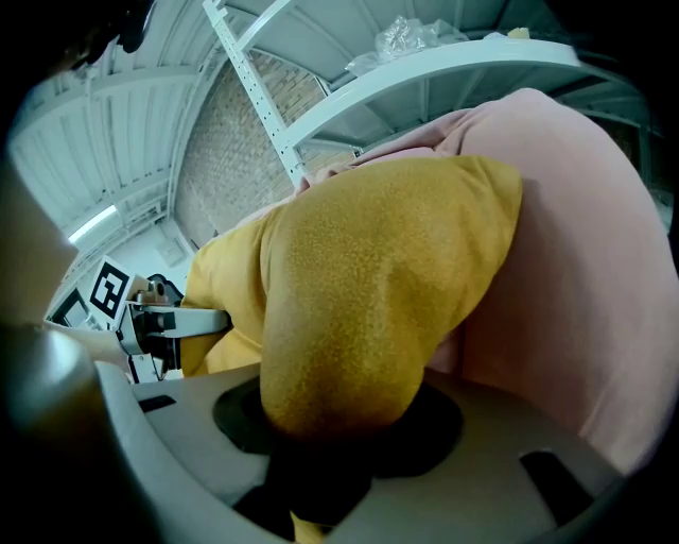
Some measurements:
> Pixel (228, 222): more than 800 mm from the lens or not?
yep
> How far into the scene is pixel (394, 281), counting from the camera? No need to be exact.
Around 8 cm.
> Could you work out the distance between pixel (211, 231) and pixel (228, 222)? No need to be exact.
~69 cm
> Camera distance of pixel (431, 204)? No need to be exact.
About 8 cm from the camera.
